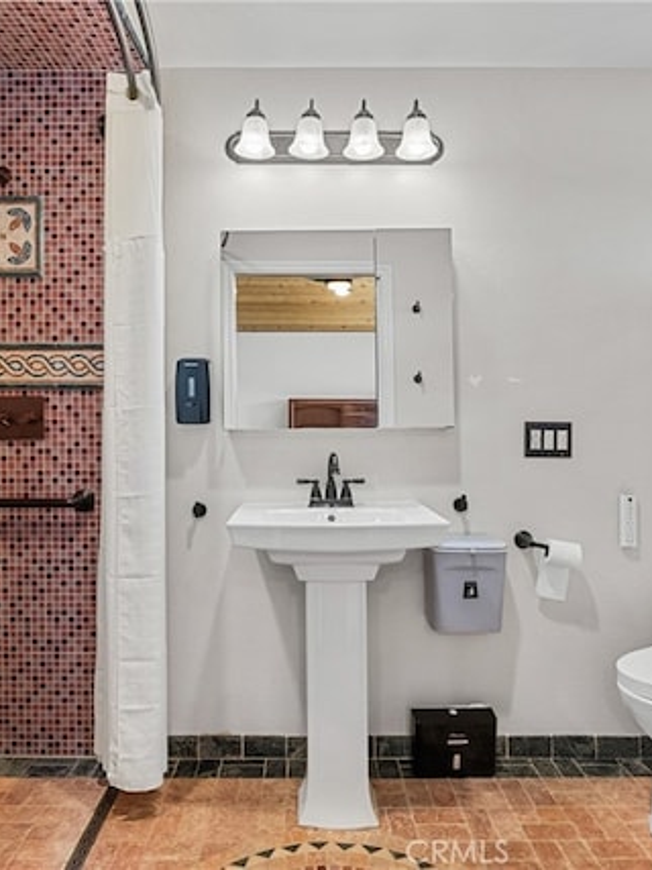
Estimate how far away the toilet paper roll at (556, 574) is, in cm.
234.6
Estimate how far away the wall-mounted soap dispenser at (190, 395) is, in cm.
234.6
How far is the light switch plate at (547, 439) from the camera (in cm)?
243.4
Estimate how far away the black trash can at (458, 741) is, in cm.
231.4
